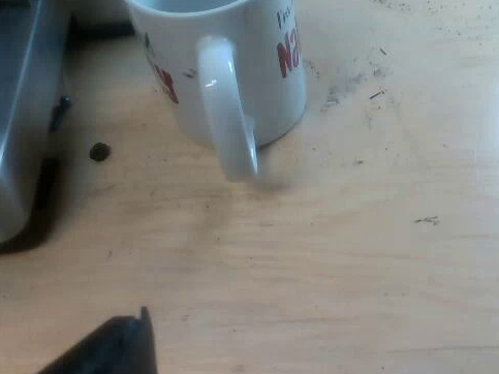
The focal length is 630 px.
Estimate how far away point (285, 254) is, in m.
0.321
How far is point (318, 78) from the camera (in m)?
0.388
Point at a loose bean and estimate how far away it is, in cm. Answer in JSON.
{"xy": [98, 152], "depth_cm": 36.8}
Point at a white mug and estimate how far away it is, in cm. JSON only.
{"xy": [219, 51], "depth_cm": 28.8}
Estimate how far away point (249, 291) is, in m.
0.311
